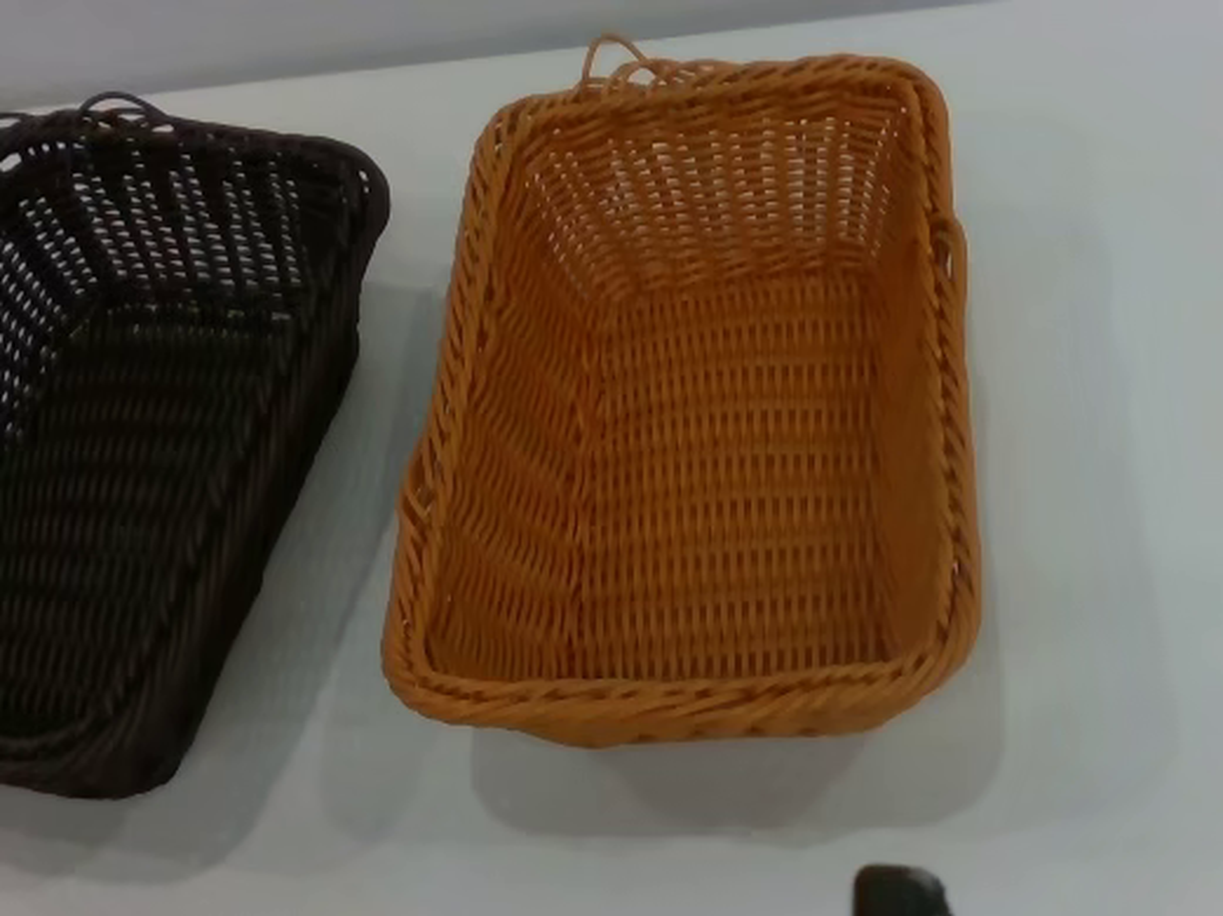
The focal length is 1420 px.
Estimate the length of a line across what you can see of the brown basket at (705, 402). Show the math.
Actual span ~ 19.2 cm
Opposite edges: (436, 384), (970, 415)
Span in pixels = sqrt((970 - 436)**2 + (415 - 384)**2) = 535 px
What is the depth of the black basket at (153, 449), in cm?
60.2
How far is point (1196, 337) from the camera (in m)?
0.589
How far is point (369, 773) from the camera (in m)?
0.536
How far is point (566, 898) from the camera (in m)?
0.500
